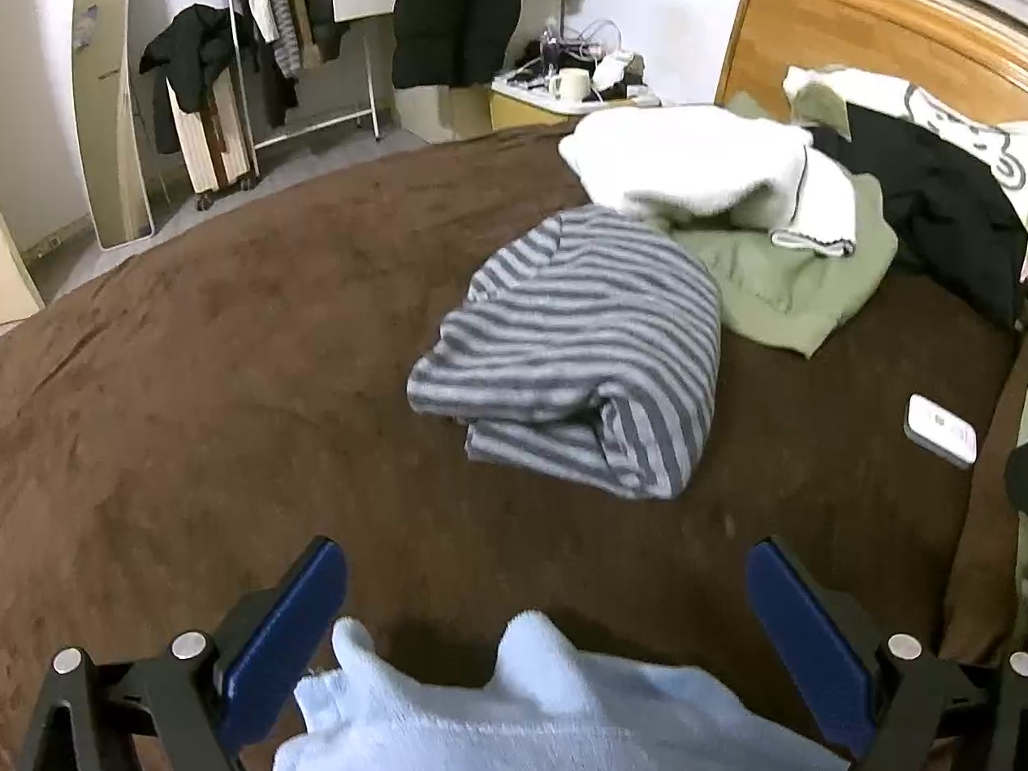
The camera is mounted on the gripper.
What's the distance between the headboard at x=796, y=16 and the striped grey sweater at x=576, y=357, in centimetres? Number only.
113.9
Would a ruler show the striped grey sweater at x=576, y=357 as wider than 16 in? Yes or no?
no
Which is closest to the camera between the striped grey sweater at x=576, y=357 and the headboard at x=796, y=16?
striped grey sweater
